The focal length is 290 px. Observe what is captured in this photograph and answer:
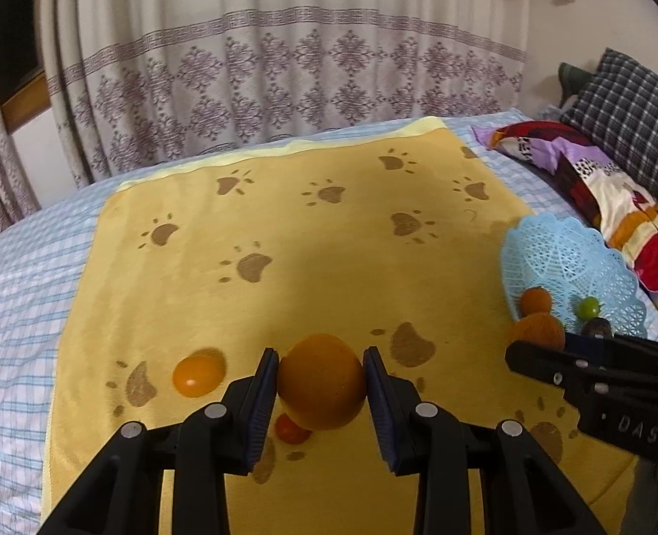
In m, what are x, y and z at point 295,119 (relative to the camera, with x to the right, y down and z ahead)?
(-0.094, -0.429, 0.761)

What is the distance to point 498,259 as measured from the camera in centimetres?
30.7

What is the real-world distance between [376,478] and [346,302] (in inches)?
6.46

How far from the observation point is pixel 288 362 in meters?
0.111

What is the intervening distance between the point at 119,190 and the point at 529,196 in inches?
28.80

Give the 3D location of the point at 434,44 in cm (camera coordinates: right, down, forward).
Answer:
(34.0, -71.3, 67.6)

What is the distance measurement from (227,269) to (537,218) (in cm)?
36.9

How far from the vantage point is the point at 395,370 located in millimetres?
231

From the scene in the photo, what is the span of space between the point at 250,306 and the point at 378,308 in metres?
0.124

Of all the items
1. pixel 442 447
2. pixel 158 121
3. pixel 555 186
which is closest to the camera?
pixel 442 447

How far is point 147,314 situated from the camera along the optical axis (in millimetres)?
260

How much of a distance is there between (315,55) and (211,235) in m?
0.599

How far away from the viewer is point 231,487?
0.162m

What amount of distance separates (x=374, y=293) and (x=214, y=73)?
2.476ft

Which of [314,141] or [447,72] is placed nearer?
[314,141]

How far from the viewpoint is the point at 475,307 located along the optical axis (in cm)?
26.6

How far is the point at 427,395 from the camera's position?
213 mm

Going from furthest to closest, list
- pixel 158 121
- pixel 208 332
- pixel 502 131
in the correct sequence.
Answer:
pixel 158 121 → pixel 502 131 → pixel 208 332

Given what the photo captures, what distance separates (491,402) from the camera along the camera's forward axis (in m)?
0.201

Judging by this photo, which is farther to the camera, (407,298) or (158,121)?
(158,121)

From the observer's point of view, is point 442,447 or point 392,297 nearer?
point 442,447

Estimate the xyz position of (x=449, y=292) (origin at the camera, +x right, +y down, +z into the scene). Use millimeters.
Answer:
(124, 25, 280)

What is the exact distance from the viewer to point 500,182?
408 millimetres
